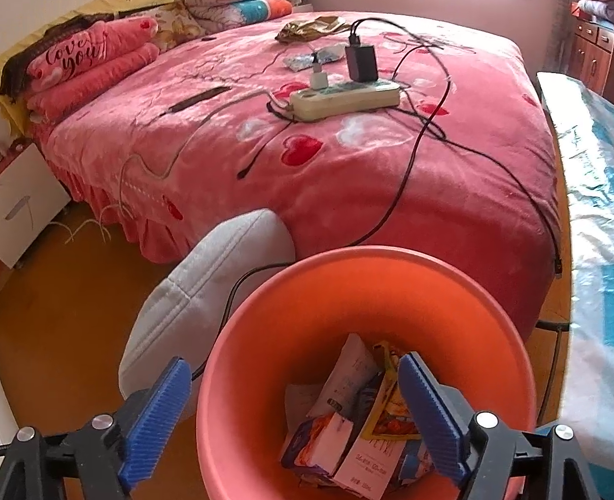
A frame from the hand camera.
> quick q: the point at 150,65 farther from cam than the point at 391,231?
Yes.
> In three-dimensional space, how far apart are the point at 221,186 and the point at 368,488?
15.6in.
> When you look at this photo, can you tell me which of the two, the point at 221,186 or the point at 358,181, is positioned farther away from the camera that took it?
The point at 221,186.
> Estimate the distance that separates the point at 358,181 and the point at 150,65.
54.8in.
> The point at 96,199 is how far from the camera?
28.7in.
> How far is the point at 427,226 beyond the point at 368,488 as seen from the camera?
3.2in.
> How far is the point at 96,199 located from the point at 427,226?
34.3in.
